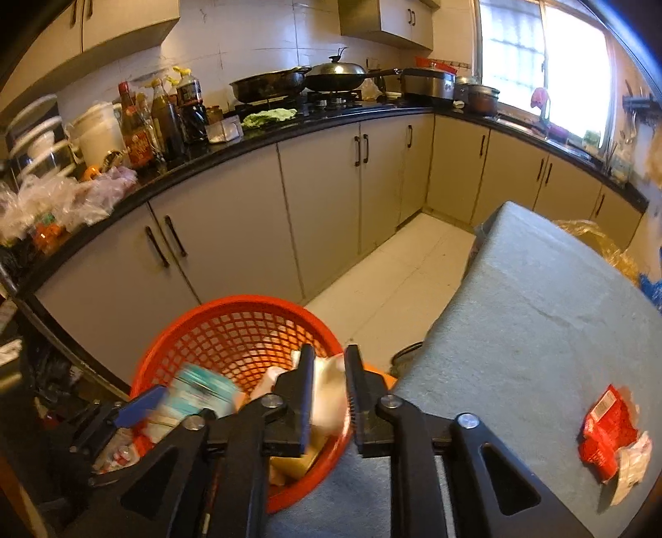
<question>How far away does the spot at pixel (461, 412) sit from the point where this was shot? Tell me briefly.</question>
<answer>The spot at pixel (461, 412) sits about 15.8 cm away.</answer>
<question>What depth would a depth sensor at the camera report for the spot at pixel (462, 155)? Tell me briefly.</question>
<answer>The spot at pixel (462, 155) sits about 122.2 cm away.</answer>
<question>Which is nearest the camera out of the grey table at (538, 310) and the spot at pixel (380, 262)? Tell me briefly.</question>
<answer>Should be the grey table at (538, 310).</answer>
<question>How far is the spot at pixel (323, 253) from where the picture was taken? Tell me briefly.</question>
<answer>Close to 107.8 cm.</answer>
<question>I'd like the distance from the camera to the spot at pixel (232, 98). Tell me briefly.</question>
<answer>I'd estimate 87.1 cm.</answer>
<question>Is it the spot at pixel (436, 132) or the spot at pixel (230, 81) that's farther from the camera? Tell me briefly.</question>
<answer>The spot at pixel (436, 132), it's more distant.</answer>
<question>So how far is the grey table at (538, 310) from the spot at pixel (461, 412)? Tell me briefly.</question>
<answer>About 16.6 cm, straight-line.</answer>
